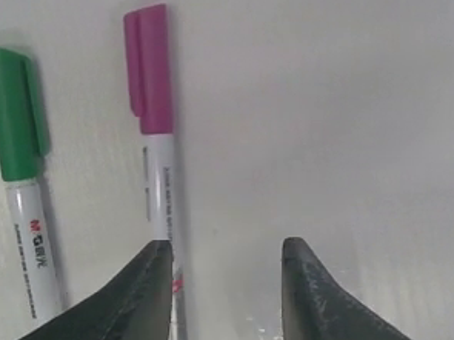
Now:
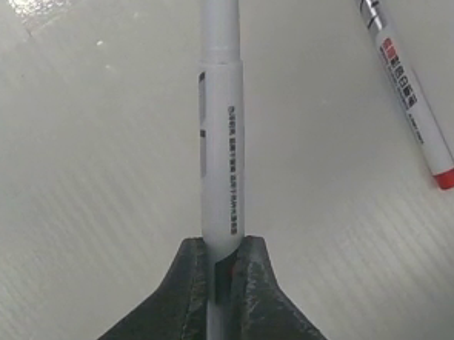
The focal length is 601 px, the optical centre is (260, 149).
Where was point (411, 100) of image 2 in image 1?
out of view
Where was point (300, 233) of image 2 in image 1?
out of view
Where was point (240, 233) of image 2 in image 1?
moved
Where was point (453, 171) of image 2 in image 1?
out of view
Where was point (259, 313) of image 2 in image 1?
on the gripper
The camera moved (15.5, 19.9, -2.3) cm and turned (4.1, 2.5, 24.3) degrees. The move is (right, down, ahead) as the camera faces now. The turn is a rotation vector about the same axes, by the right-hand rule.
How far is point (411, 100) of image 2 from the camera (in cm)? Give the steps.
In image 1: out of view, so can't triangulate
Depth by eye ≈ 24.9 cm
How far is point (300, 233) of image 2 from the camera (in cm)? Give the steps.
In image 1: out of view, so can't triangulate
Depth by eye ≈ 24.2 cm
